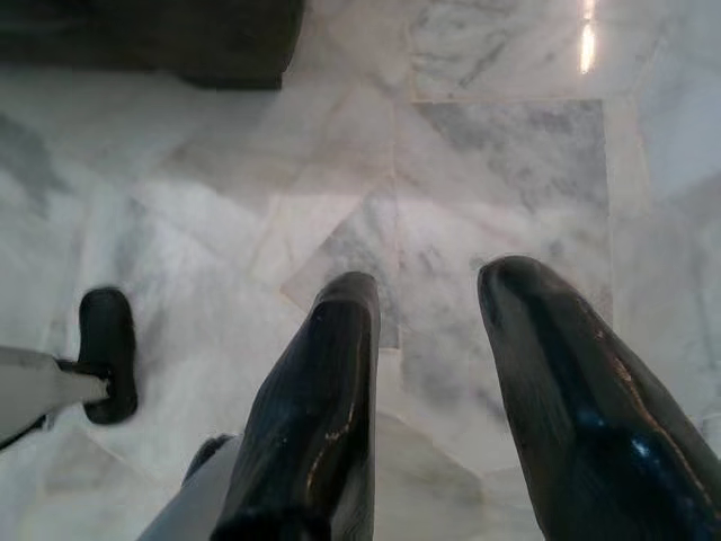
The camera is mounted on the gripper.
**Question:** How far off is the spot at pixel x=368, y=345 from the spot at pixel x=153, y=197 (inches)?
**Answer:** 26.7

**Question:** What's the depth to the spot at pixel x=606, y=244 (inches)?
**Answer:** 27.3

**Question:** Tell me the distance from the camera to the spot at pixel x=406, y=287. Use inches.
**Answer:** 26.7

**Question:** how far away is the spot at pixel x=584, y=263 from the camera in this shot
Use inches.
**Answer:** 27.2

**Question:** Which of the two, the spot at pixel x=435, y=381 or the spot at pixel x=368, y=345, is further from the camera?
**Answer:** spot at pixel x=435, y=381

